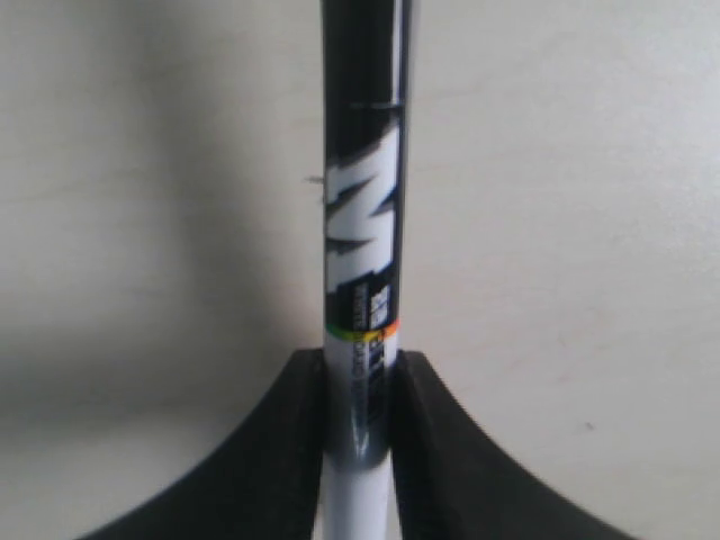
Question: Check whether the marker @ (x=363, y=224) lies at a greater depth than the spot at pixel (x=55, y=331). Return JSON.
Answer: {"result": false}

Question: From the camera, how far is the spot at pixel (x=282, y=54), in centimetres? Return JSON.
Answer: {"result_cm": 10.2}

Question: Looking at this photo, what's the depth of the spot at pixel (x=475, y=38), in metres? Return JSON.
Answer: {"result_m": 0.108}

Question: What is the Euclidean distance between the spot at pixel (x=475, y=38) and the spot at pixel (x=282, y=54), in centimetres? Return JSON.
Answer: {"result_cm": 3.7}

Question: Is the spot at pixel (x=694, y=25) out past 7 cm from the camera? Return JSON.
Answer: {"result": true}

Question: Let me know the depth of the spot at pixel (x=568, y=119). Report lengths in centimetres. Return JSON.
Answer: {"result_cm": 11.8}

